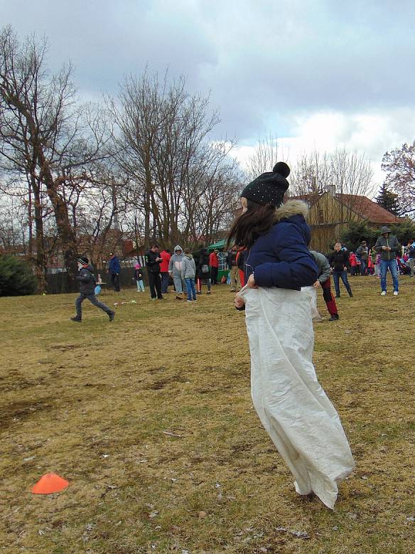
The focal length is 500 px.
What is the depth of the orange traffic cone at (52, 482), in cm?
368.2
